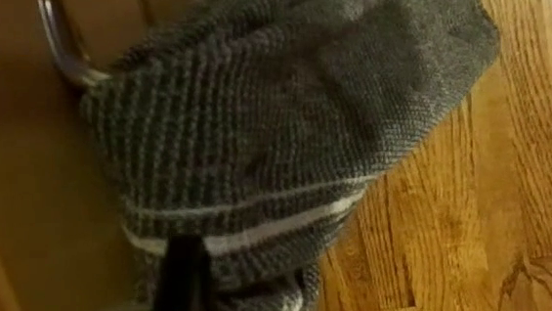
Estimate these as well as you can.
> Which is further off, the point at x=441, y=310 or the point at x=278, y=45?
point at x=441, y=310
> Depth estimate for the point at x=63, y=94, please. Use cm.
20.0
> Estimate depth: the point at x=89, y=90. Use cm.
19.8
